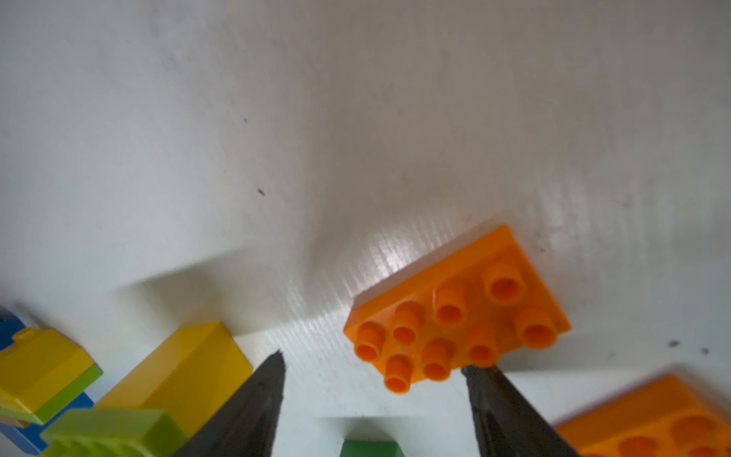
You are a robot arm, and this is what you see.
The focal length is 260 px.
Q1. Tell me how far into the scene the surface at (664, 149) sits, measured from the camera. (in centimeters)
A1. 6.1 cm.

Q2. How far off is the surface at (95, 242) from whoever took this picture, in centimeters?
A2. 11.6 cm.

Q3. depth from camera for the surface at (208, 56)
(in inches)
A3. 2.9 in.

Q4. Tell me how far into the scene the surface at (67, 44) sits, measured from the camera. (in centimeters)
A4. 8.2 cm.

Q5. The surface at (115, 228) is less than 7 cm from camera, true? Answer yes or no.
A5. No.

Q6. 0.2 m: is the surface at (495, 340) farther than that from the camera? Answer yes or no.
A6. No.

